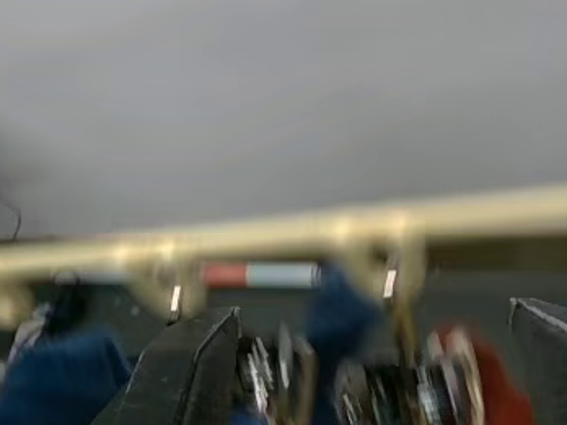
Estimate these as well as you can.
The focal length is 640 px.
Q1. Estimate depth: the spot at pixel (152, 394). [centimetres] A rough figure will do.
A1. 7

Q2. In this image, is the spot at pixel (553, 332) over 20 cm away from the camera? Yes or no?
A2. No

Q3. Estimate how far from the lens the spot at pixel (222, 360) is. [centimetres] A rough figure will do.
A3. 9

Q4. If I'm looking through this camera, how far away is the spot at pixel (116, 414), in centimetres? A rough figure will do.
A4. 7

